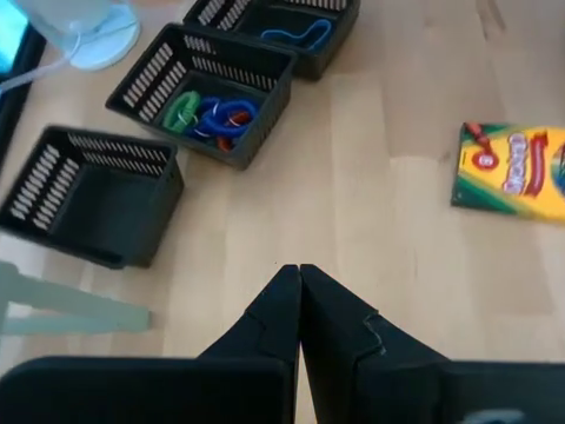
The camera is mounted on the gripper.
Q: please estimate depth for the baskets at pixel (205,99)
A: approx. 38 centimeters
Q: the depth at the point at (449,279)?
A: approx. 28 centimeters
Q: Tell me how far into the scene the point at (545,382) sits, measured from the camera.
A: approx. 4 centimeters
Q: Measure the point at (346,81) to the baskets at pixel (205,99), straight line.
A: approx. 14 centimeters
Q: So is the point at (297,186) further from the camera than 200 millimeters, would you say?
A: yes
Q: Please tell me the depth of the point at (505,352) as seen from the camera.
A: approx. 25 centimeters
